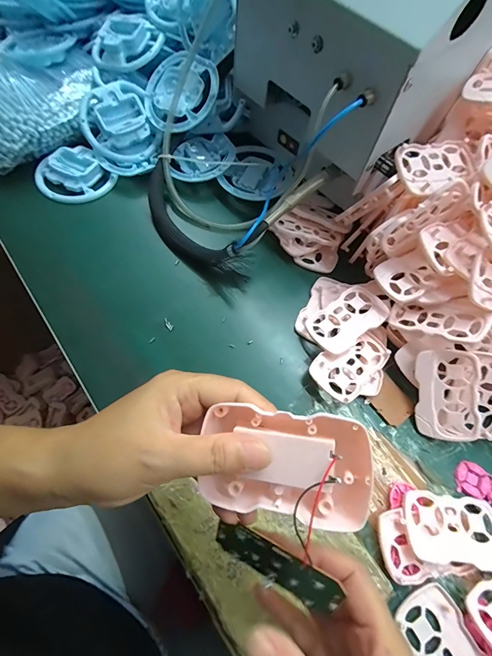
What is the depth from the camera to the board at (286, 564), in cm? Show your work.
Opposite edges: (219, 522), (339, 606)
Actual size across the line of sight ≈ 8.1 cm
Apparent size = √((339 - 219)² + (606 - 522)²) = 146 px
Focal length ≈ 330 px
Depth = focal length · actual size / apparent size = 330 · 8.1 / 146 = 18.3 cm
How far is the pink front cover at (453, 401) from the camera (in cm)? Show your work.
Opposite edges: (451, 351), (451, 442)
Actual size across the line of sight ≈ 9.0 cm
Apparent size = 442 - 351 = 91 px
Depth = focal length · actual size / apparent size = 330 · 9.0 / 91 = 32.6 cm
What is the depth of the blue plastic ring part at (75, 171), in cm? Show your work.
Opposite edges: (33, 177), (117, 177)
Actual size across the line of sight ≈ 11.4 cm
Apparent size = 117 - 33 = 84 px
Depth = focal length · actual size / apparent size = 330 · 11.4 / 84 = 44.8 cm
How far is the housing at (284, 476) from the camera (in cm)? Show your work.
Opposite edges: (197, 479), (370, 501)
Actual size across the line of sight ≈ 9.3 cm
Apparent size = √((370 - 197)² + (501 - 479)²) = 174 px
Depth = focal length · actual size / apparent size = 330 · 9.3 / 174 = 17.6 cm
